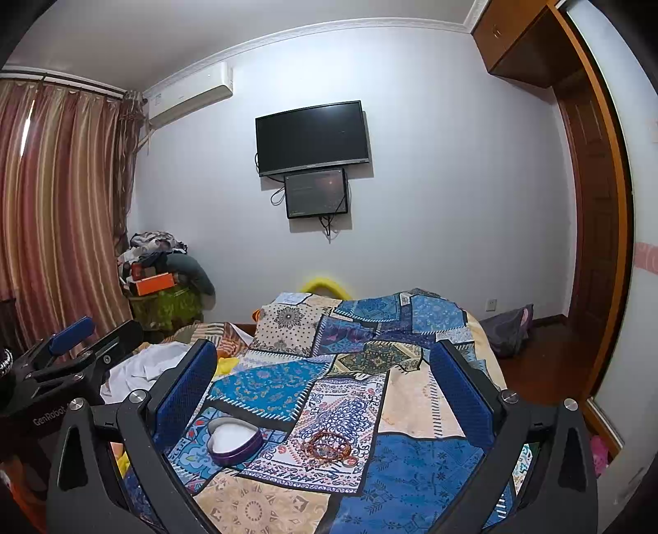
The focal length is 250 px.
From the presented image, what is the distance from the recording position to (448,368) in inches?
3.64

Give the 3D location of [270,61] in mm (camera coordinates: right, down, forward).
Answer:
(-383, -1614, 1427)

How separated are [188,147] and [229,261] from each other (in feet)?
3.369

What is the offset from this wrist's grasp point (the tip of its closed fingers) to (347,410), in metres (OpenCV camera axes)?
(0.044, 0.197, 0.255)

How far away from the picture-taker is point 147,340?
5.279 ft

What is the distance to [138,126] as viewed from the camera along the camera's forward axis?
1.671 metres

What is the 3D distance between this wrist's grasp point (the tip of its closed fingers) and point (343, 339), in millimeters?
747

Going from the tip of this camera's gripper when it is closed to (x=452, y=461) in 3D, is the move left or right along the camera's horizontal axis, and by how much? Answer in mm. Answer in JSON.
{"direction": "right", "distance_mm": 180}

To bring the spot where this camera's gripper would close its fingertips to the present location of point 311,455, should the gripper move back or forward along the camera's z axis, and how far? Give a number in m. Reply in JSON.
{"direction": "forward", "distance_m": 0.167}

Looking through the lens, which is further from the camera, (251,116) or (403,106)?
(251,116)

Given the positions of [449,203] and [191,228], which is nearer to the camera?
[449,203]

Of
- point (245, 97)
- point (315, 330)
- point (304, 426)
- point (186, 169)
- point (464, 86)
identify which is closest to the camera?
point (304, 426)

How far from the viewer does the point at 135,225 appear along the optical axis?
1881 millimetres

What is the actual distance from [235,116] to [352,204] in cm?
112.5

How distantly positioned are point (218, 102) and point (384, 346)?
2042 millimetres

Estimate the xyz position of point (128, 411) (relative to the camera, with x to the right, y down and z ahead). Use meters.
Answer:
(-0.061, 0.044, 0.054)

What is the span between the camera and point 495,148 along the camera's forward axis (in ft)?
4.279

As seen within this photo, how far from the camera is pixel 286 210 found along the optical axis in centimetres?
160.0

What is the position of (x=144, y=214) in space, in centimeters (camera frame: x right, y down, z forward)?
(-160.5, -52.5, 188.0)

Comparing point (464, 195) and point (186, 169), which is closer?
point (464, 195)

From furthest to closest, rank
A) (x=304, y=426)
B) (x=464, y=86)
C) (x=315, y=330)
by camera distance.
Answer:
(x=464, y=86) → (x=315, y=330) → (x=304, y=426)

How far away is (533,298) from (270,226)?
2.088 metres

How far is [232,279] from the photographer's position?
6.064ft

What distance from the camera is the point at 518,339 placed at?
123.8cm

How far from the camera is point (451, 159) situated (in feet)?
4.579

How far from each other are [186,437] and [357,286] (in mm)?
1447

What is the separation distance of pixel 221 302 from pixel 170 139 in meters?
1.491
